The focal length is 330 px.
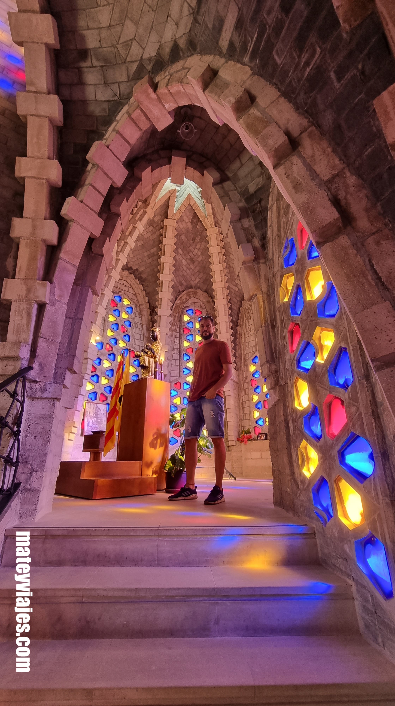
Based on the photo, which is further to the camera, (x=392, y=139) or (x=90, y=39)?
(x=90, y=39)

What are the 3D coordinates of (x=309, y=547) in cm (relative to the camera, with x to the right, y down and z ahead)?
(75, 130, 220)

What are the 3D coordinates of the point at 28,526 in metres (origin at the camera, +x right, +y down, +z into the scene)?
(-1.22, 1.25, 2.37)

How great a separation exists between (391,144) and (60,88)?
3.92 metres

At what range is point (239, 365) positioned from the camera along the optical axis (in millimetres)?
13820

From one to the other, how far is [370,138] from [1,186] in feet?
12.1

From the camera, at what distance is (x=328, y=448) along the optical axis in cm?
215

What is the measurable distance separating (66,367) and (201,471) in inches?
372

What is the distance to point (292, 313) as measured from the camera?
284 centimetres

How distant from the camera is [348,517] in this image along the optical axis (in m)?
1.89

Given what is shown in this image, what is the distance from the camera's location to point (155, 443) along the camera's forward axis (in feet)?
16.5

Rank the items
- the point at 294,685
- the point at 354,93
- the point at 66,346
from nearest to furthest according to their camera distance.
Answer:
the point at 294,685 → the point at 354,93 → the point at 66,346

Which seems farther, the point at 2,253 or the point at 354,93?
the point at 2,253

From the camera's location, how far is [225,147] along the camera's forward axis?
14.2ft

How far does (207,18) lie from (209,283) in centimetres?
1285

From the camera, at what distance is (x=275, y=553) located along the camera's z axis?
2.16m

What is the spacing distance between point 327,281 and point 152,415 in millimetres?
3560

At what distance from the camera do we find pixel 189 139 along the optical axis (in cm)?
457

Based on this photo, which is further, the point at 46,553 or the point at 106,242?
the point at 106,242

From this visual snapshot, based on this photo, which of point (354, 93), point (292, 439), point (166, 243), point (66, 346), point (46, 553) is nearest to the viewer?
point (354, 93)

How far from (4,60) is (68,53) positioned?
897 mm

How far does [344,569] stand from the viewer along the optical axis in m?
1.88

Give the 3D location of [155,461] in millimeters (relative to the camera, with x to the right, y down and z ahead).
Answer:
(-644, 1647, 4988)
